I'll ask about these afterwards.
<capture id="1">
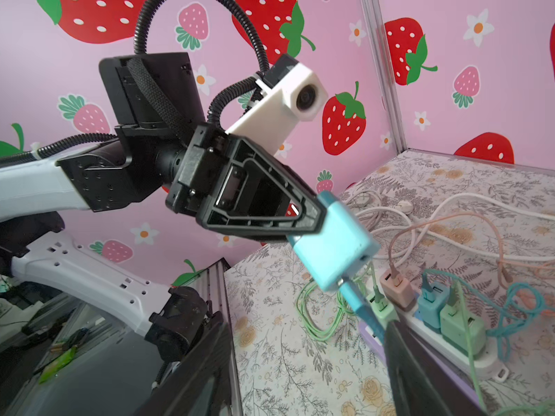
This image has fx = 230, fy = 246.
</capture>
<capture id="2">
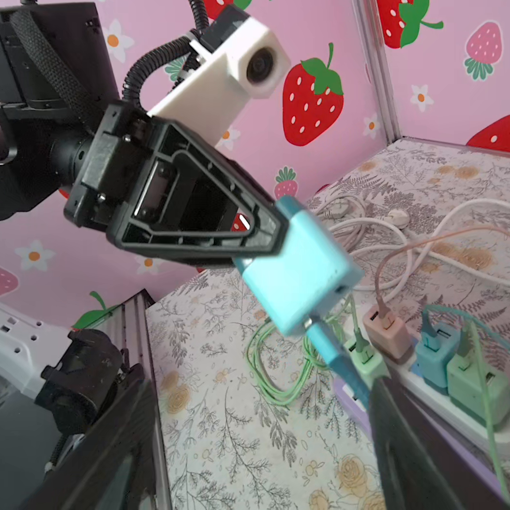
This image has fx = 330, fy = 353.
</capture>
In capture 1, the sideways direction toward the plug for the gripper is right.
